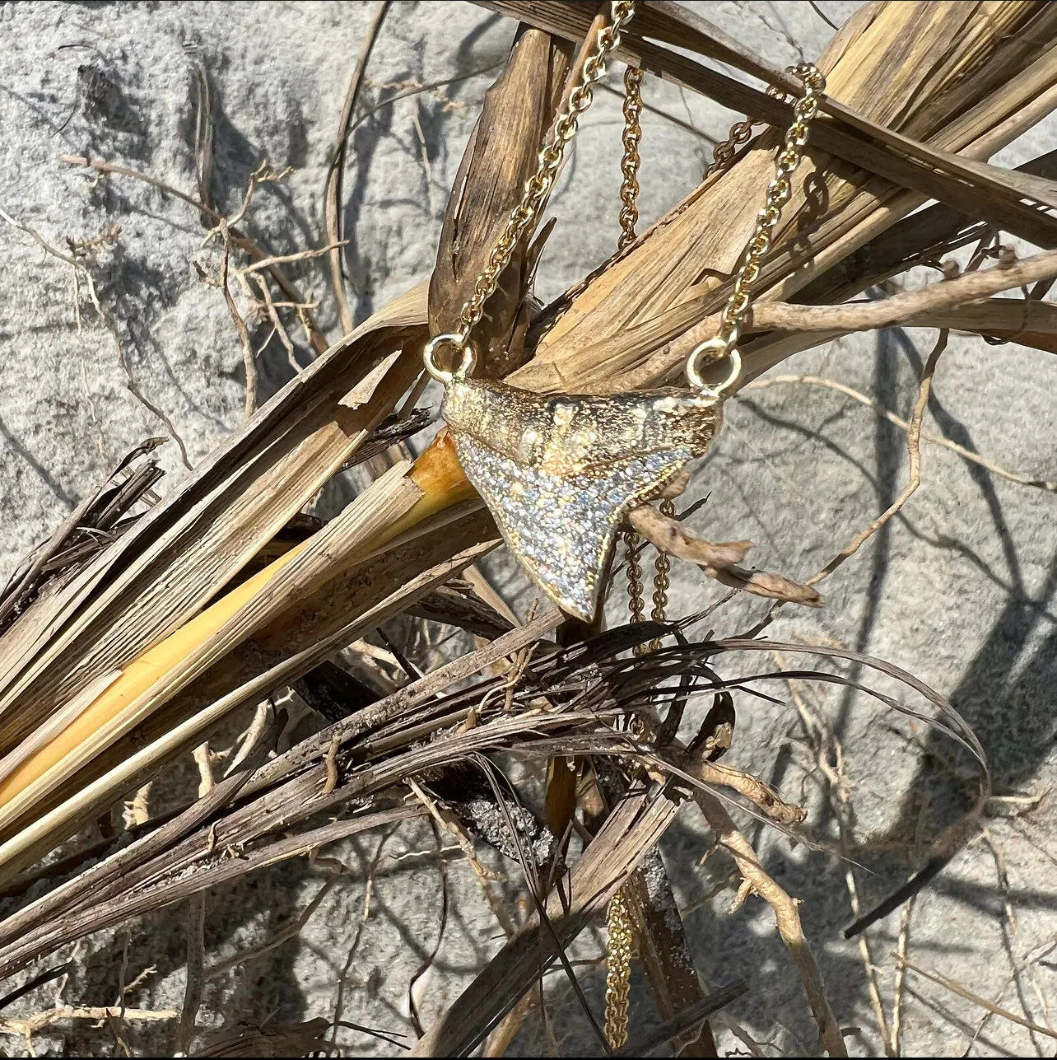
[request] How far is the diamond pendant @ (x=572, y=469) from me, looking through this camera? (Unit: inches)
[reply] Roughly 4.4 in.
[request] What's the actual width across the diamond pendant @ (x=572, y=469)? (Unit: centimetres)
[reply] The diamond pendant @ (x=572, y=469): about 1.9 cm.
